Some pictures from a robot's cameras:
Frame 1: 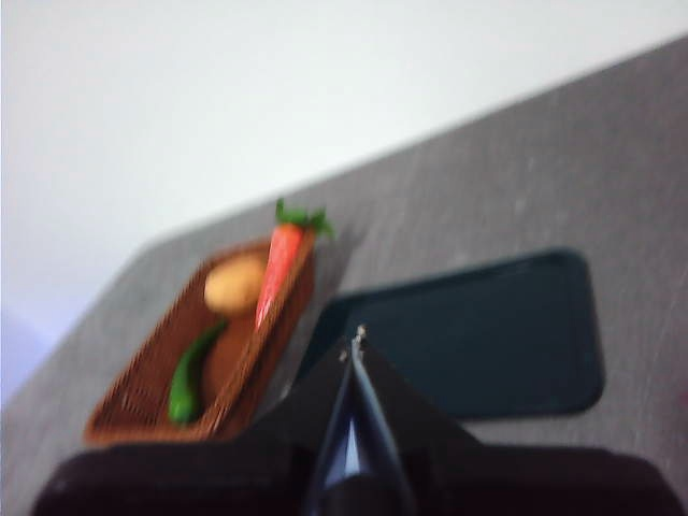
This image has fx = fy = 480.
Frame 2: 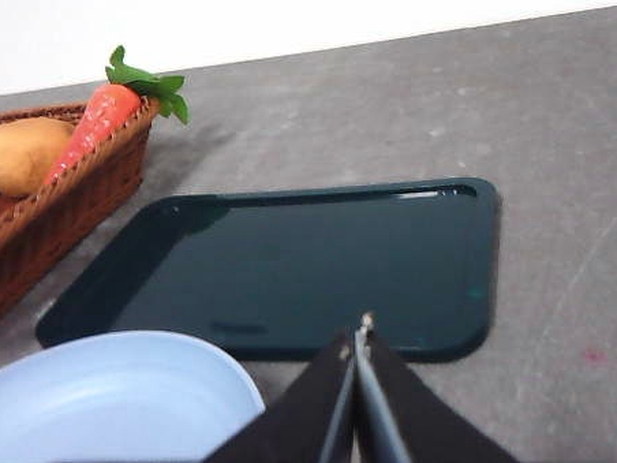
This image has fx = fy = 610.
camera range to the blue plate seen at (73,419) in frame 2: 32.1 cm
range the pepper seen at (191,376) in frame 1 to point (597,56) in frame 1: 63.6 cm
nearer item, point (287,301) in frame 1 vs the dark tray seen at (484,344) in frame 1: the dark tray seen at (484,344) in frame 1
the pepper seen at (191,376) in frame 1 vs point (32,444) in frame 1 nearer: the pepper seen at (191,376) in frame 1
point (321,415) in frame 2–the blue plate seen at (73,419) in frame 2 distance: 26.7 cm
